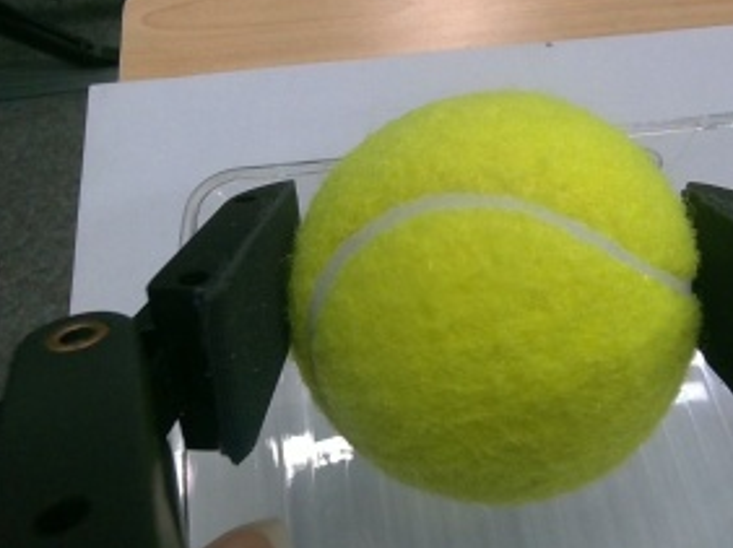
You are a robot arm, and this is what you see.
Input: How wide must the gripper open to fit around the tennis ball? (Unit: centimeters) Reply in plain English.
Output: It measures about 6.7 cm.
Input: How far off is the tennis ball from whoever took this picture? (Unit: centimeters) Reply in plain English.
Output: 8.0 cm or so.
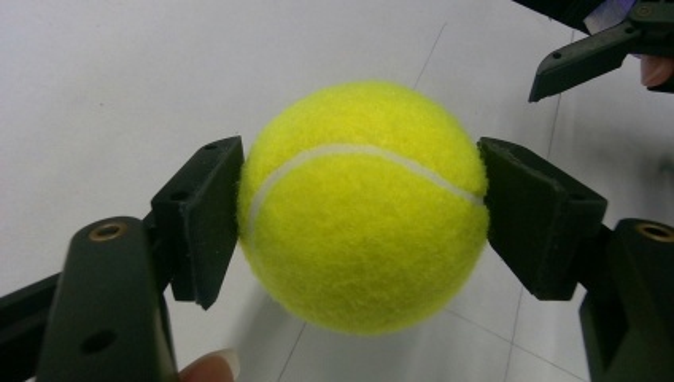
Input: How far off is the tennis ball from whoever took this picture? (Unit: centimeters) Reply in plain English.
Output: 8.1 cm or so.
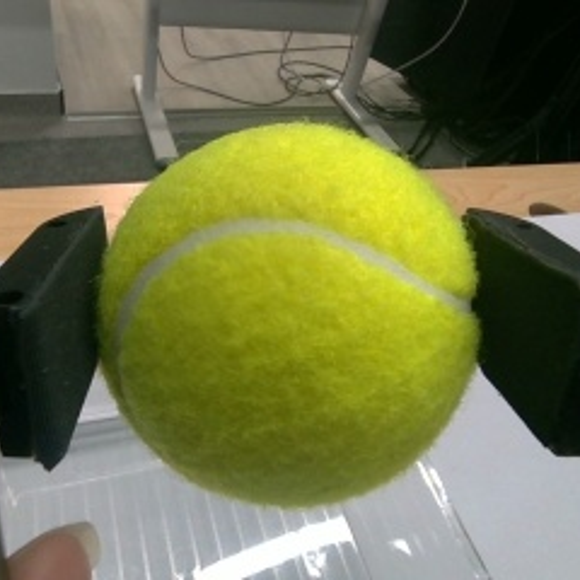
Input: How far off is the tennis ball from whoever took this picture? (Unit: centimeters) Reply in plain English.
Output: 8.0 cm or so.
